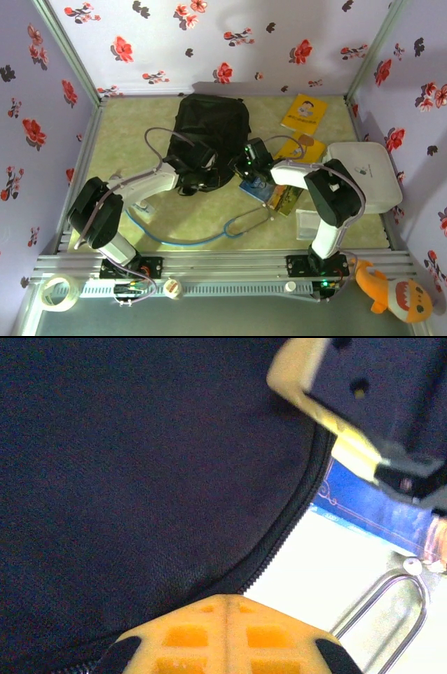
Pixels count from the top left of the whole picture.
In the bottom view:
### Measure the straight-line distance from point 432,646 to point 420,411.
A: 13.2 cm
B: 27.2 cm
B

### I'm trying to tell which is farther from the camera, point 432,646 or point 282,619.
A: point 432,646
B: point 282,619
A

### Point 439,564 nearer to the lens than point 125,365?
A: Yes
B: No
B

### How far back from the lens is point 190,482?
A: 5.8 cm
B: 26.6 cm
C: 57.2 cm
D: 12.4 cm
D

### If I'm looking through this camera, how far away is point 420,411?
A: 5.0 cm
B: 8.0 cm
B

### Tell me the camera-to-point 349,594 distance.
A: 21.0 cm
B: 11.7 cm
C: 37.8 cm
A

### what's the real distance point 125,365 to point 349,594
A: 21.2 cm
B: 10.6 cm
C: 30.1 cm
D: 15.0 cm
A

